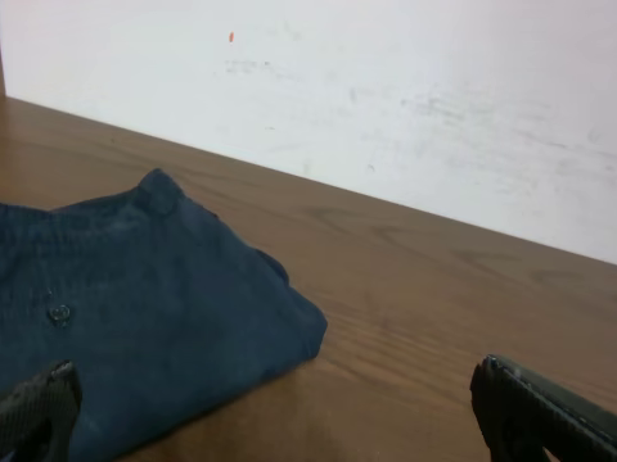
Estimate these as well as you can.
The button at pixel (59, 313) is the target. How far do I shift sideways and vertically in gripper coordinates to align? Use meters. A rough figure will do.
0.14 left; 0.10 down

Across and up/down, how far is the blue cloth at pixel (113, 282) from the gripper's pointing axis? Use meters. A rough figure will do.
0.12 left; 0.10 down

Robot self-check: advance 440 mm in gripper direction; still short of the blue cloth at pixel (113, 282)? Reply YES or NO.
NO

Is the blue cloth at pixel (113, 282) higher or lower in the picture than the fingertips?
higher

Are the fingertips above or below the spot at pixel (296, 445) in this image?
above

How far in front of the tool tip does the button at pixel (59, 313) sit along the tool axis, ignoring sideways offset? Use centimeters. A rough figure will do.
15

